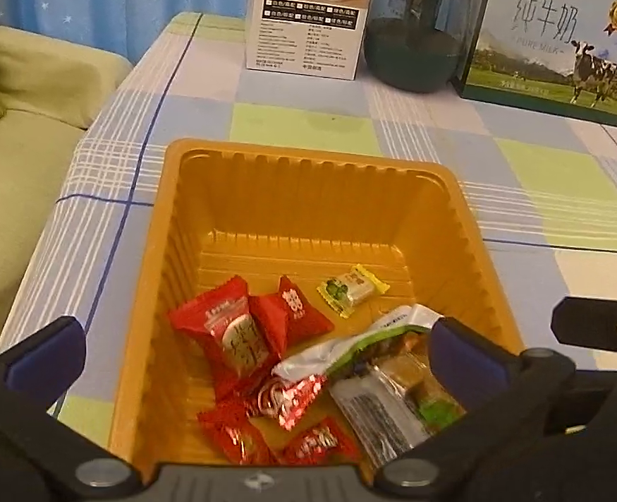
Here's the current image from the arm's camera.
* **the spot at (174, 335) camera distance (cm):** 28.8
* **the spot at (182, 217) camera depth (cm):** 33.4
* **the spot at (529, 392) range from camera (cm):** 8.4
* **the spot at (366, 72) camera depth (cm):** 64.0
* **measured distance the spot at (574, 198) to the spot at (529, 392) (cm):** 50.3
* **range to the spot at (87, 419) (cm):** 27.2
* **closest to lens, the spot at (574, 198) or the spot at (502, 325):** spot at (502, 325)
